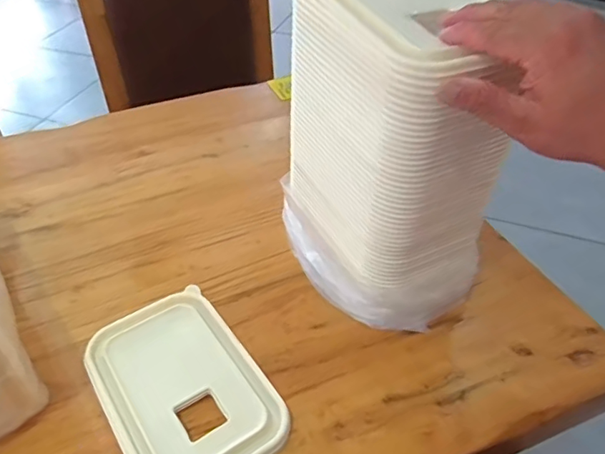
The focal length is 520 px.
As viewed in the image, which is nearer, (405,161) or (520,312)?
(405,161)

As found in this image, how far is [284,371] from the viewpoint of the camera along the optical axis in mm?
486

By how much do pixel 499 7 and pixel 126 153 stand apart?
1.847 ft

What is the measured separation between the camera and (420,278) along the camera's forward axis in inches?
19.58

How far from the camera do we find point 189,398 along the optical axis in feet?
1.491

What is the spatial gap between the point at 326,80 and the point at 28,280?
0.401m

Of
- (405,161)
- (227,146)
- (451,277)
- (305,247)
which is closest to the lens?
(405,161)

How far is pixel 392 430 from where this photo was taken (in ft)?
1.472

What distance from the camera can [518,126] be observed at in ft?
1.122

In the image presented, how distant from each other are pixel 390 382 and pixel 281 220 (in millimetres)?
245

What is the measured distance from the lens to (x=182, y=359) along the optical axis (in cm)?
48.0

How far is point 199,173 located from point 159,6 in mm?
649

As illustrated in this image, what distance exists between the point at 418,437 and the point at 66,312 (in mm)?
374

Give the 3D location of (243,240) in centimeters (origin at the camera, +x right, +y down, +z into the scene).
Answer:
(-7.3, 1.7, 62.6)

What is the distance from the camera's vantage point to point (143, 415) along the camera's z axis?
1.436ft

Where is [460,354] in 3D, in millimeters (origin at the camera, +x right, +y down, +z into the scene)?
(153, 124, 509)

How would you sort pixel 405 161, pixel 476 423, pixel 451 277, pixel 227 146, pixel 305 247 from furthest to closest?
pixel 227 146 → pixel 305 247 → pixel 451 277 → pixel 476 423 → pixel 405 161

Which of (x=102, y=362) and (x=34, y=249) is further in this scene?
(x=34, y=249)

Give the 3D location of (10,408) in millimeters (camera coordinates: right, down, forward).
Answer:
(-245, 152, 413)

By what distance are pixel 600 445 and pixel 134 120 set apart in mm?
1258

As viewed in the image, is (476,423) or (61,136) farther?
(61,136)

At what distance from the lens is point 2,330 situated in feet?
1.303

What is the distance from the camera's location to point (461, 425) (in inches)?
18.05
